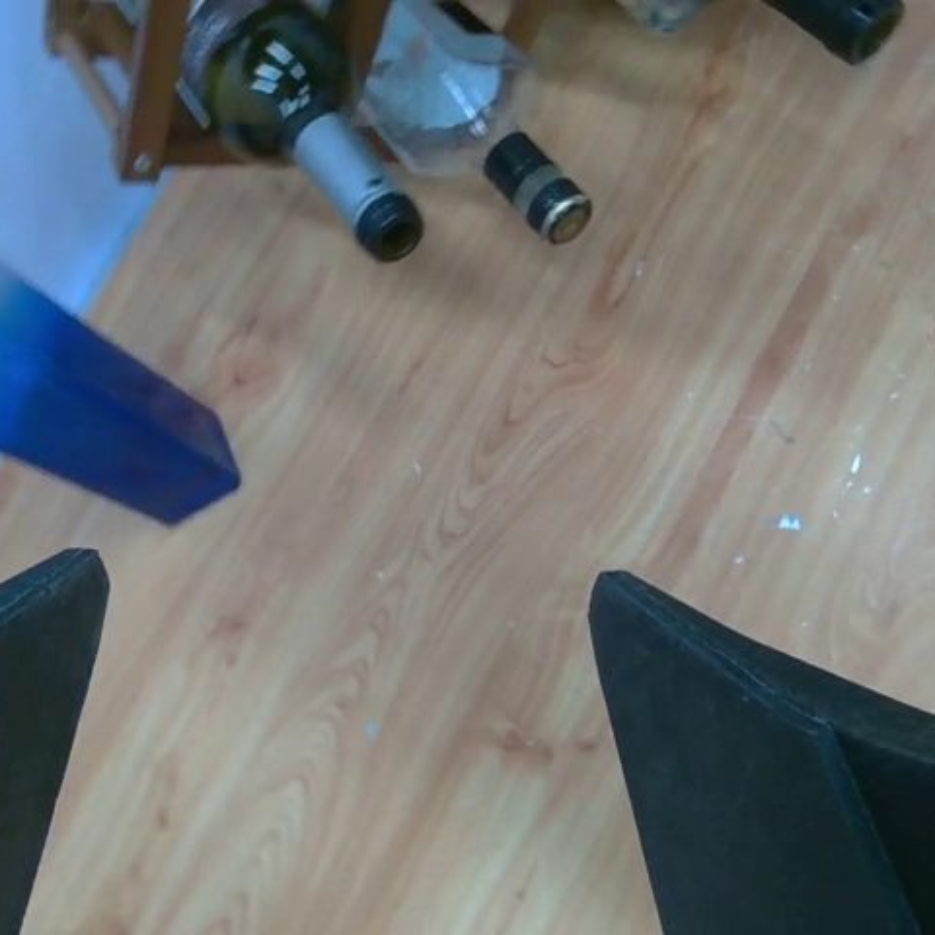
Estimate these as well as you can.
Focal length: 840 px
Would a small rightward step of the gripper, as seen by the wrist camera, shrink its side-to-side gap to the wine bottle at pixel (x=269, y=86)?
no
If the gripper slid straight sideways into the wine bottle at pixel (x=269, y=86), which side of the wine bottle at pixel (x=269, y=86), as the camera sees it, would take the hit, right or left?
right
